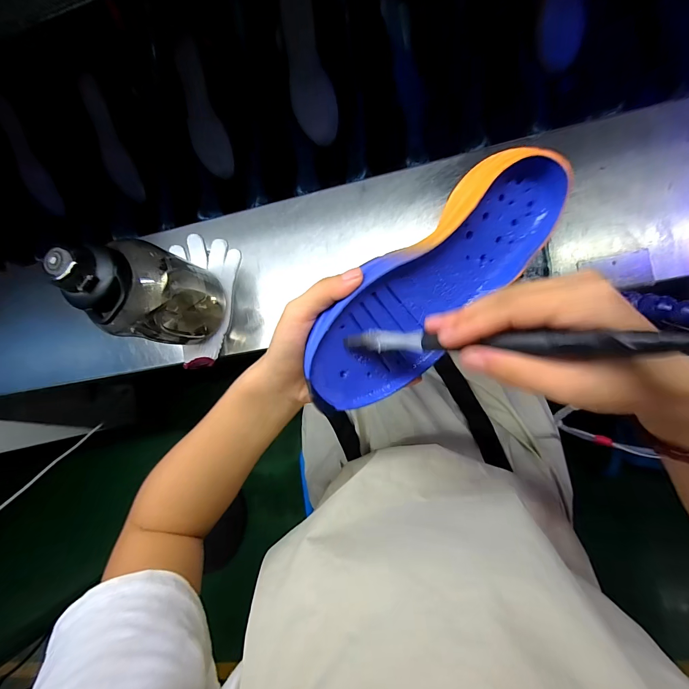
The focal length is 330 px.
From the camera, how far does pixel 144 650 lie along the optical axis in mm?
175

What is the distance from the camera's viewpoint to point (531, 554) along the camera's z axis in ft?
0.64

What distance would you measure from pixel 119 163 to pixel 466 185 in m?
0.69

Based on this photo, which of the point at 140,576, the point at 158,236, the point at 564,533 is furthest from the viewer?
the point at 158,236

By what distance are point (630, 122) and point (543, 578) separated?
587mm

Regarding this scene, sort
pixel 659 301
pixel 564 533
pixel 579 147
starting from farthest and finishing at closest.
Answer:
pixel 579 147
pixel 659 301
pixel 564 533

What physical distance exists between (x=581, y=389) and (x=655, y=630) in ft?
1.98

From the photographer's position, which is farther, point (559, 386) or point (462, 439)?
point (462, 439)

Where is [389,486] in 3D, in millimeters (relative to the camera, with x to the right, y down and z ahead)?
(37, 117, 273)

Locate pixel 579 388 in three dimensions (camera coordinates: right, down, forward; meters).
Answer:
(0.115, 0.022, 0.164)

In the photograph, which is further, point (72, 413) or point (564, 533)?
point (72, 413)

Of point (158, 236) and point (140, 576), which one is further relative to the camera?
point (158, 236)

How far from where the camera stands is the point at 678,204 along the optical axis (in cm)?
44.4

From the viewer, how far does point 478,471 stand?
1.016 feet

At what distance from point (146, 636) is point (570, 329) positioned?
0.27 meters

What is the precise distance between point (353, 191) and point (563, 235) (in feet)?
1.01

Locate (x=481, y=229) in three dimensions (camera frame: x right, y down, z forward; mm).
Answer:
(105, -88, 254)

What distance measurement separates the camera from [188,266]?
471 millimetres

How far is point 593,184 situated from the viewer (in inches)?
17.94

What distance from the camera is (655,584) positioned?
48.4cm

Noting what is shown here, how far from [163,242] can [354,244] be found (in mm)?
337

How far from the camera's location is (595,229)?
1.502 ft

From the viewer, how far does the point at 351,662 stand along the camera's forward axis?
14.4cm
